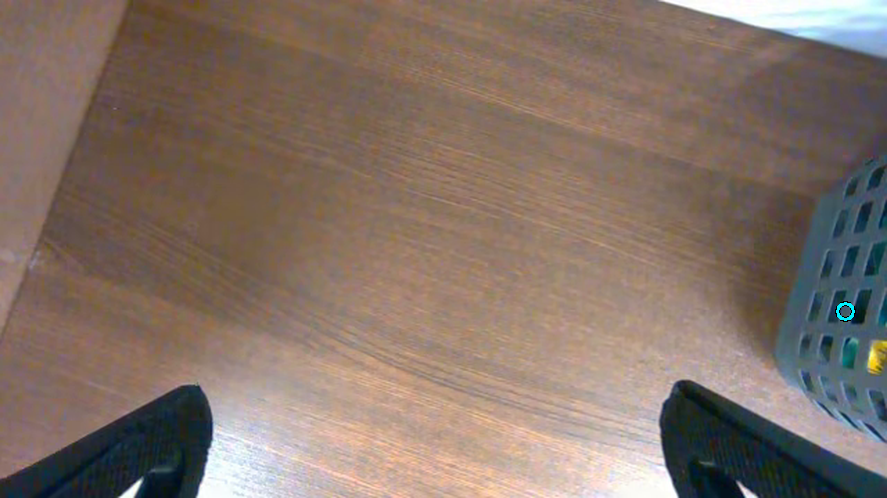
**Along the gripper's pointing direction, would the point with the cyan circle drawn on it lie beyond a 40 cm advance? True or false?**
false

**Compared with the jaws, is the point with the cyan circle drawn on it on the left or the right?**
right

